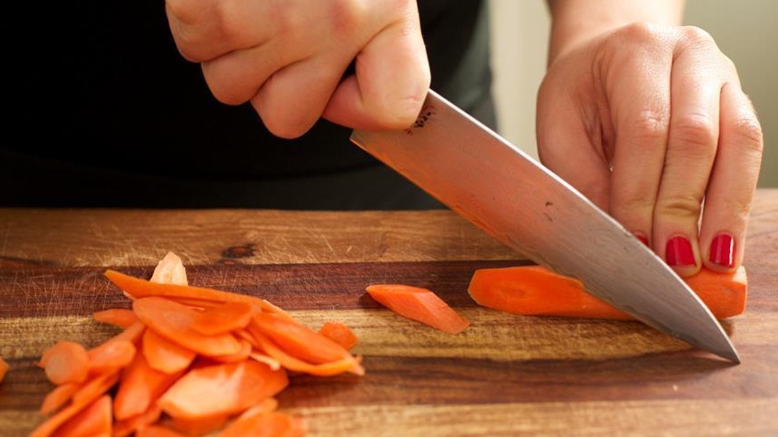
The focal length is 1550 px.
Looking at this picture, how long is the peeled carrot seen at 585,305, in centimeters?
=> I'd guess 9.6cm.
